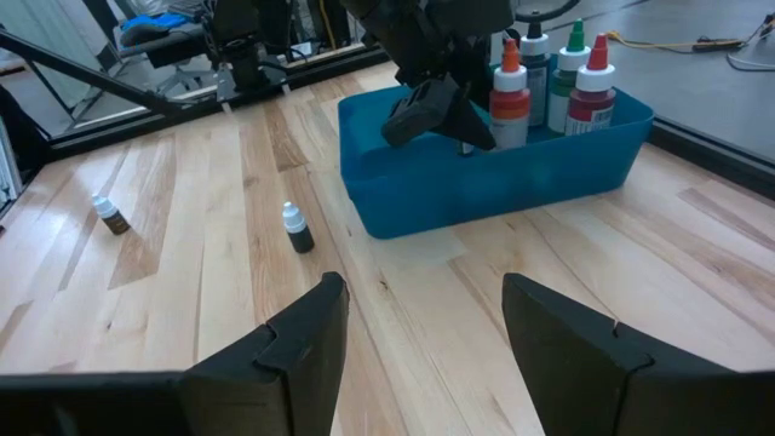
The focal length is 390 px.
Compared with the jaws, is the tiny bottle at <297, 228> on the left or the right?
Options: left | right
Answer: left
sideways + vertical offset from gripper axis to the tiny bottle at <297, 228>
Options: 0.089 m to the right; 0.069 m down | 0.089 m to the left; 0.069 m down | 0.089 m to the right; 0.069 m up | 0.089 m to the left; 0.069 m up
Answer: 0.089 m to the left; 0.069 m down
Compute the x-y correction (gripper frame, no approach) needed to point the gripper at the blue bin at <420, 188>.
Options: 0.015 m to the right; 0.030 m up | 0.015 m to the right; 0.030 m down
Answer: 0.015 m to the right; 0.030 m down
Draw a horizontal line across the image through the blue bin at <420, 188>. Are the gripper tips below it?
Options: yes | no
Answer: yes
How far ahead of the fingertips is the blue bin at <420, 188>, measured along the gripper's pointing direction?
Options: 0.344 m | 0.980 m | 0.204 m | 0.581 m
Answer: 0.204 m
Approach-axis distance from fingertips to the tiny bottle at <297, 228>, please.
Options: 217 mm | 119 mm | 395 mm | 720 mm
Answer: 217 mm
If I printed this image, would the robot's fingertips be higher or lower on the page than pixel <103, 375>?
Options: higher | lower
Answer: higher
